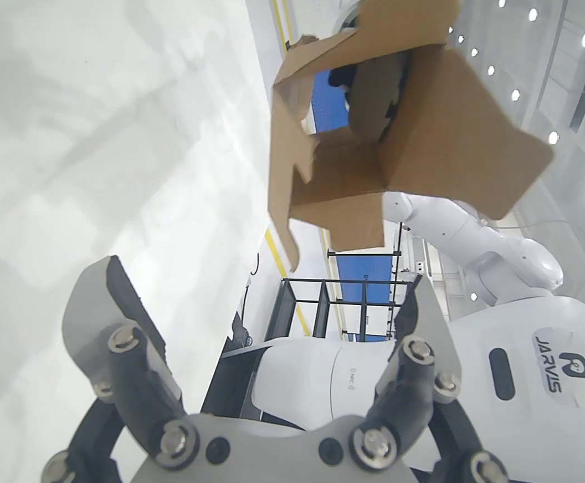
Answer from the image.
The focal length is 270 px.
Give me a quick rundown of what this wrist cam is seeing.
The gripper's two fingers are open in the foreground, with a pale surface filling the left side. Up top there's an open brown container with its flaps out, and a white robot body and arm are on the right. Behind them is a bright indoor space with ceiling lights, a dark metal frame and yellow floor lines.
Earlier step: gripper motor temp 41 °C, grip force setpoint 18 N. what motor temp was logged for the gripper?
41 °C
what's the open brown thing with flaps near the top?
It's an open cardboard box.
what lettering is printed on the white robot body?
JARVIS
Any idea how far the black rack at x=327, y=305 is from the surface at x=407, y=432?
7.4 feet.
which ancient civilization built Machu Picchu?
The Inca
